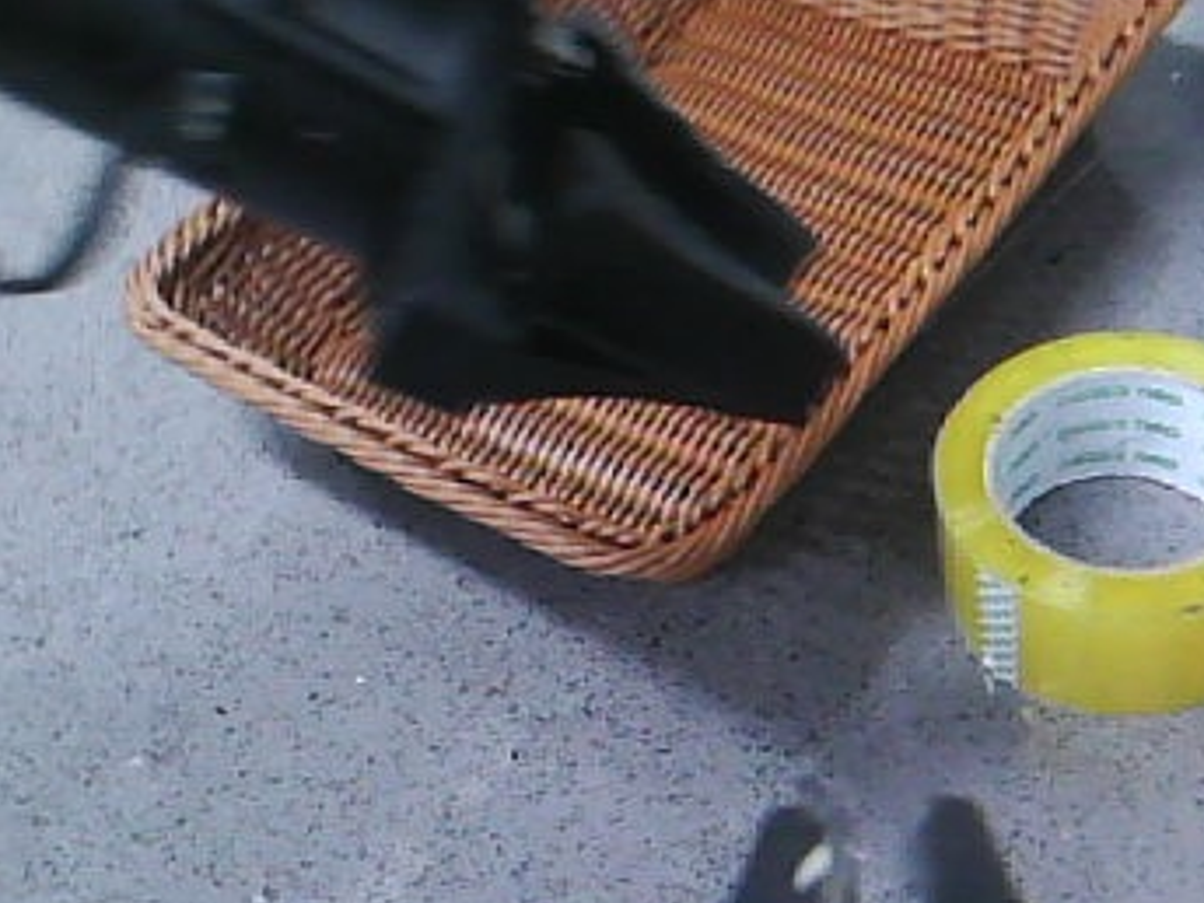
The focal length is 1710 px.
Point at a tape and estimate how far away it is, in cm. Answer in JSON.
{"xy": [1132, 607], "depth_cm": 46.6}
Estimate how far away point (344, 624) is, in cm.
54.6
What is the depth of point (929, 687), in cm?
51.0
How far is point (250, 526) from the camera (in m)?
0.577
